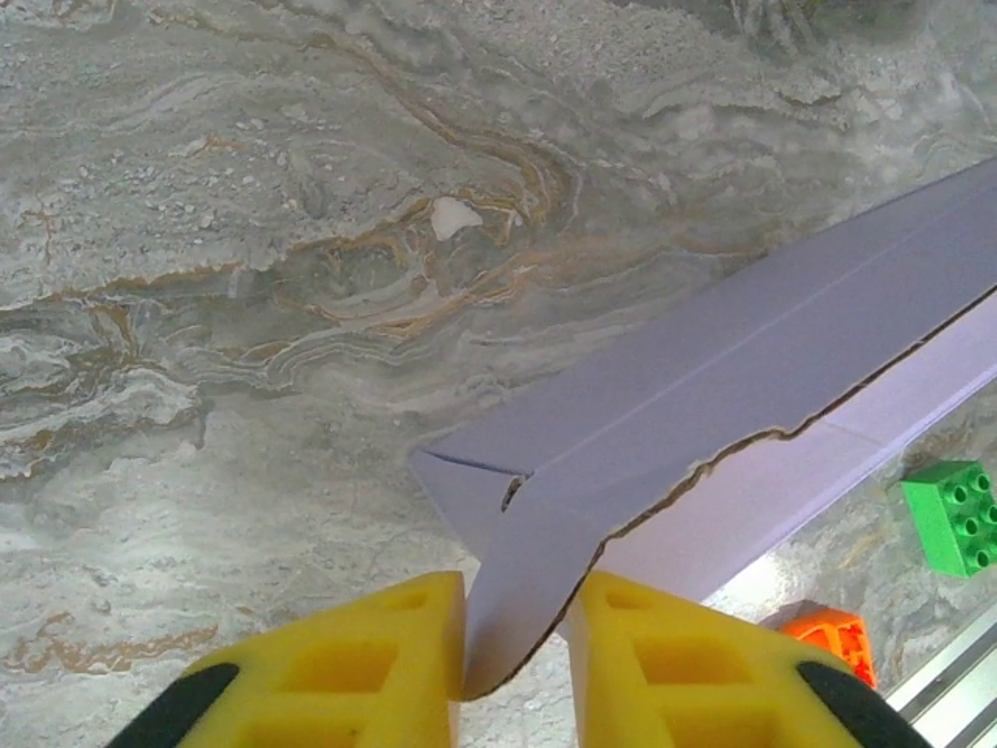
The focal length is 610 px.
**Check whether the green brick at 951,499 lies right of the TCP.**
yes

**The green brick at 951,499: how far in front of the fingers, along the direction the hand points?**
16.6 cm forward.

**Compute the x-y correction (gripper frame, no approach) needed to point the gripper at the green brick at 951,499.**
20.7 cm right, 10.5 cm down.

